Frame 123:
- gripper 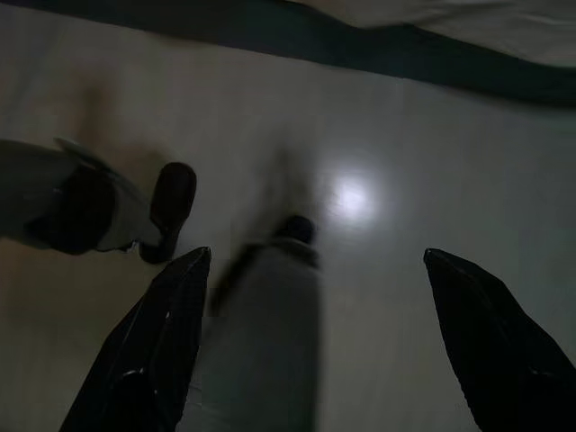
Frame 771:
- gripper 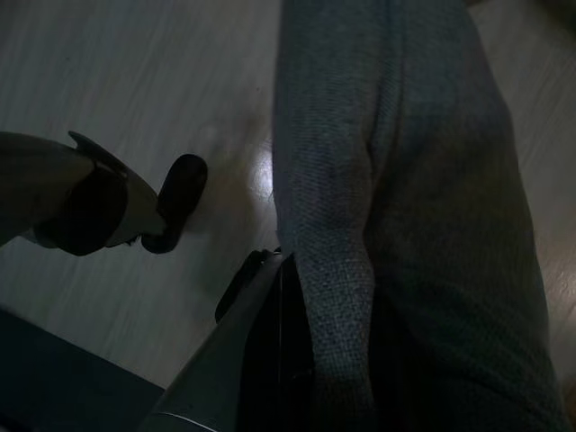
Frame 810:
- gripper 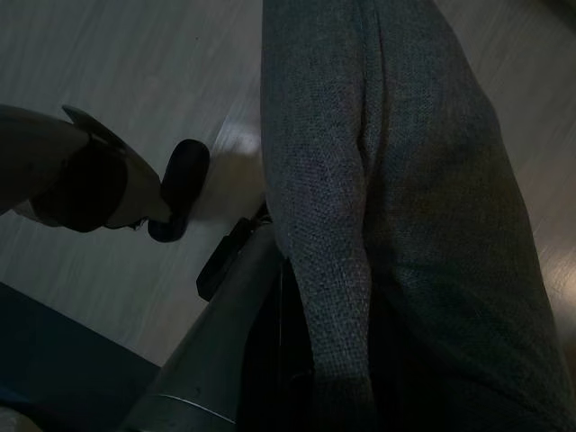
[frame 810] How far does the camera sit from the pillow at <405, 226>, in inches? 4.1 inches
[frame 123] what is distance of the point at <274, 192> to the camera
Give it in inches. 26.4 inches
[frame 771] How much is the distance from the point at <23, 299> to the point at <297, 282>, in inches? 31.9 inches
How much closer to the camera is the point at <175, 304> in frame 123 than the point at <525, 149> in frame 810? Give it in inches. 20.1 inches
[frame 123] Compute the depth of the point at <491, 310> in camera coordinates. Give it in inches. 3.1 inches
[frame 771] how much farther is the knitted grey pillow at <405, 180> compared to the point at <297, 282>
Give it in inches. 1.3 inches
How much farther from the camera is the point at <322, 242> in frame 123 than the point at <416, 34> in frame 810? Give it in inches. 21.8 inches
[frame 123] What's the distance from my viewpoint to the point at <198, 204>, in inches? 26.6 inches
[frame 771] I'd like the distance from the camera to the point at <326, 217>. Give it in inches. 3.2 inches
